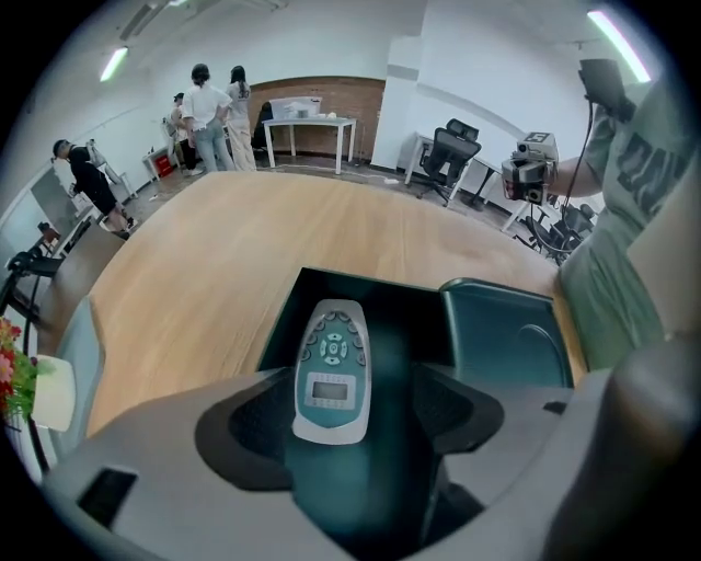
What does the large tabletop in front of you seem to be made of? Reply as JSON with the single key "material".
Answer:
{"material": "wood"}
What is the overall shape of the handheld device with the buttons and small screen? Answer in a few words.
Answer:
Elongated, with rounded ends
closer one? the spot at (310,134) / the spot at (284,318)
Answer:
That would be the spot at (284,318).
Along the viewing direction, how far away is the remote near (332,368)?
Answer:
Looks like 11.3 centimeters.
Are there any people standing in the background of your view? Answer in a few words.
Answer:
Yes, several people
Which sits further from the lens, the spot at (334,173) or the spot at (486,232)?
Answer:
The spot at (334,173) is further away.
